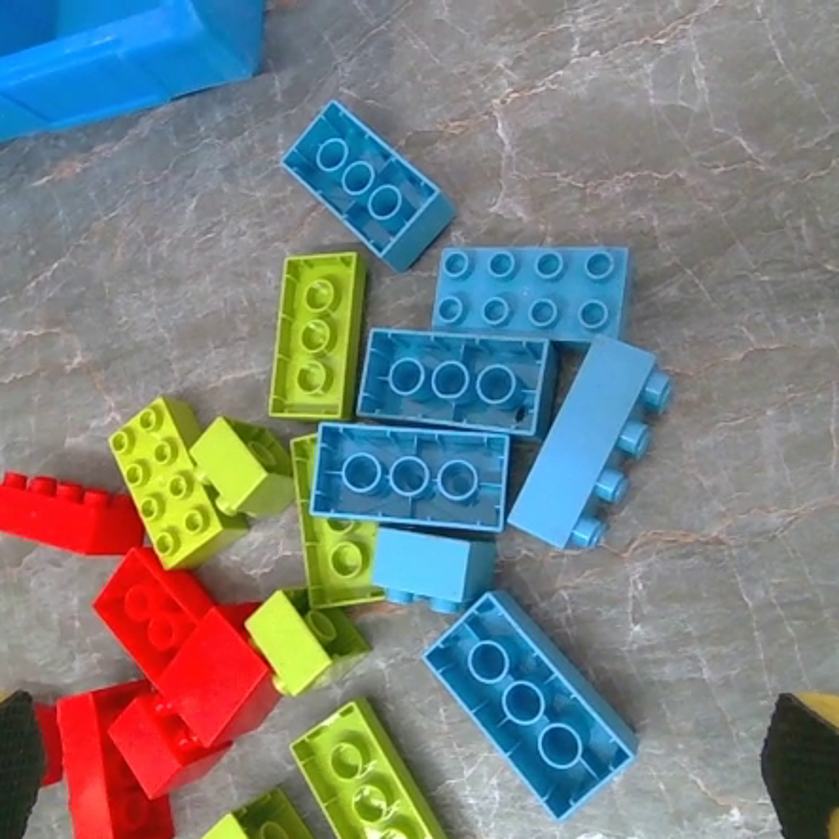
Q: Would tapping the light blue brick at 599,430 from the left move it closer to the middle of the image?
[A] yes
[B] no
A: B
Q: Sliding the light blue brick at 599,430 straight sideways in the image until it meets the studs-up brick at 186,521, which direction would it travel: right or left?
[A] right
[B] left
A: B
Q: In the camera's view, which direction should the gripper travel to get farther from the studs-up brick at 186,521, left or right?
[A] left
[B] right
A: B
